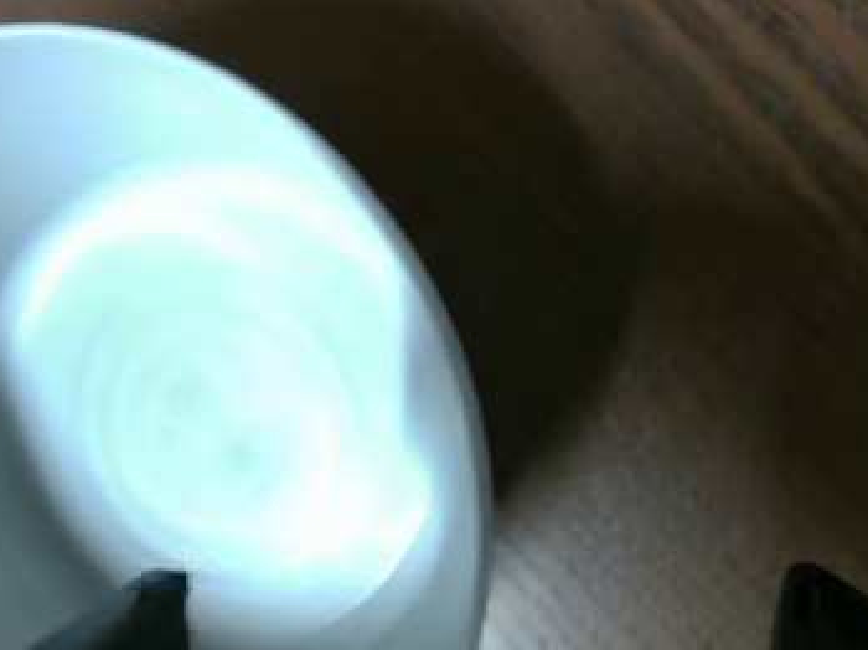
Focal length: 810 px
Check whether the end effector's approach axis comes within 0.03m of the white bowl at pixel (88, 398). Yes or no?

no

Going 0.095m along the direction the fingers point: short of the white bowl at pixel (88, 398) still? Yes or no?

no

